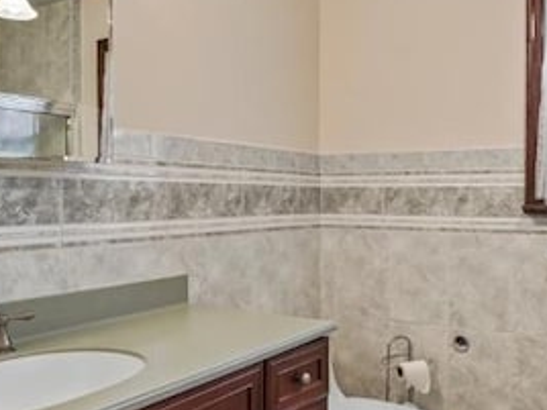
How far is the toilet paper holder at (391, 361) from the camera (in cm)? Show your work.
Endpoints: (402, 333), (400, 402)
Real span ≈ 29.2 cm
Apparent span = √((402 - 400)² + (402 - 333)²) = 69 px
Focal length ≈ 630 px
Depth = focal length · real span / apparent span = 630 · 29.2 / 69 = 266.6 cm
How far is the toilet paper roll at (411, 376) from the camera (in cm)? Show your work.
Endpoints: (397, 375), (432, 375)
Real span ≈ 13.8 cm
Apparent span = 432 - 397 = 35 px
Depth = focal length · real span / apparent span = 630 · 13.8 / 35 = 248.4 cm
